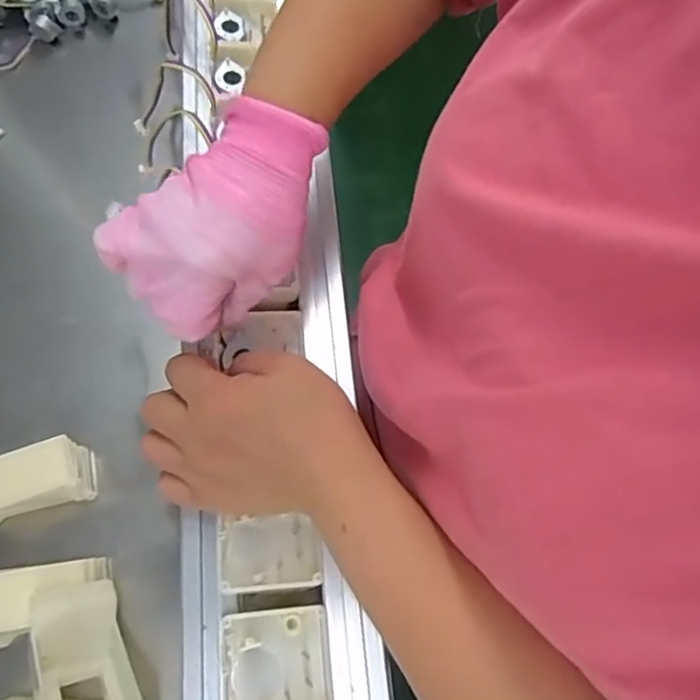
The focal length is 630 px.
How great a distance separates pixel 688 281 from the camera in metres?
0.187

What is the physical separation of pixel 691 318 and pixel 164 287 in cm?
22.8

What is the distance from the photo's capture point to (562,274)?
0.715 feet

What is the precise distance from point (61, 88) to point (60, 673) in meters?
0.562

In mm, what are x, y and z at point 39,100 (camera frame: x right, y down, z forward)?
(-333, -269, 644)

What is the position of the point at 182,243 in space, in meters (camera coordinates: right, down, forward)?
(-0.082, -0.053, 0.299)

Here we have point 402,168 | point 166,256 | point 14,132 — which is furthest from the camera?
point 402,168

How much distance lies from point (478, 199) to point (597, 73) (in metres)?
0.059

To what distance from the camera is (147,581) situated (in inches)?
18.73

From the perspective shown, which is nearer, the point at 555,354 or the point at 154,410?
the point at 555,354

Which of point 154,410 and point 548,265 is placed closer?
point 548,265

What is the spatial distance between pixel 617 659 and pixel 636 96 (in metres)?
0.181

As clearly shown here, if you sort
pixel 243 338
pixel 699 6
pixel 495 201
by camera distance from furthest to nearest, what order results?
pixel 243 338 → pixel 495 201 → pixel 699 6

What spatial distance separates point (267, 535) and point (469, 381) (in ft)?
0.496

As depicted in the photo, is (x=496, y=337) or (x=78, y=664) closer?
(x=496, y=337)

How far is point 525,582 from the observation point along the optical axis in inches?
9.17

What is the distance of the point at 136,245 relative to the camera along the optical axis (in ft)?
1.022

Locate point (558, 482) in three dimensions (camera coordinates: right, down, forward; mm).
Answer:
(67, 42, 209)

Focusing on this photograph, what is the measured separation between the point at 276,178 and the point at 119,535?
31.1cm

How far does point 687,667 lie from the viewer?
18.8 cm

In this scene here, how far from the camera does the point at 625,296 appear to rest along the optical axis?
20.0cm

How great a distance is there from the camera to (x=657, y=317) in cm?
19.2

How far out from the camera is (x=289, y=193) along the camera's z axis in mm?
310
